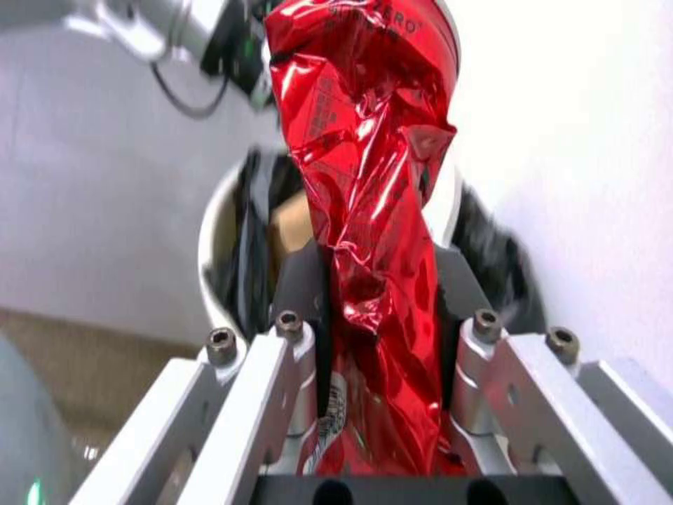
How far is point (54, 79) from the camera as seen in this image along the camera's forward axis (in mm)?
453

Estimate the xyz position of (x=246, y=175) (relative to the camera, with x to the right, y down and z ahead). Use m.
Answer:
(-0.084, -0.056, 0.309)

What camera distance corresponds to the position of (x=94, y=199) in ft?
1.719

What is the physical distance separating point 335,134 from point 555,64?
0.273 meters

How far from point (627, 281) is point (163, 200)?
1.817 ft

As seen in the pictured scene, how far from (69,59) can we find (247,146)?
0.790ft

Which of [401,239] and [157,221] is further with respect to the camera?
[157,221]

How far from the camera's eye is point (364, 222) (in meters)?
0.091

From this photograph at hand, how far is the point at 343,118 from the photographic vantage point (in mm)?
92

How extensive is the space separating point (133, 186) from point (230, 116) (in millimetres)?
179

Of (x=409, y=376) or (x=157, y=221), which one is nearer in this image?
(x=409, y=376)

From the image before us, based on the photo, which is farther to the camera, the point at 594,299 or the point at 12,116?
the point at 12,116

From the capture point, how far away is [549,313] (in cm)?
25.7

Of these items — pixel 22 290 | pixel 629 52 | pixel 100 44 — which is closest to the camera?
pixel 629 52

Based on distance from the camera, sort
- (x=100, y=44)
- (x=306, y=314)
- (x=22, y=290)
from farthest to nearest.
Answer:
(x=22, y=290), (x=100, y=44), (x=306, y=314)

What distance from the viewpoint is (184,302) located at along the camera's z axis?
2.007 ft

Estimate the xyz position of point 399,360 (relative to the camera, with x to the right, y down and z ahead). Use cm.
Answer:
(1.6, 2.0, 9.0)

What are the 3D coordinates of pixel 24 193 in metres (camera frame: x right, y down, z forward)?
(-0.486, -0.076, 0.520)

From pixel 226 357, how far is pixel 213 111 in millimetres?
450

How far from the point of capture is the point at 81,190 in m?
0.517

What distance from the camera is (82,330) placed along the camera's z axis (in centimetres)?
63.1

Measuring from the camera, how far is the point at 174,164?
500 millimetres

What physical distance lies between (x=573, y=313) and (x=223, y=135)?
0.439 meters
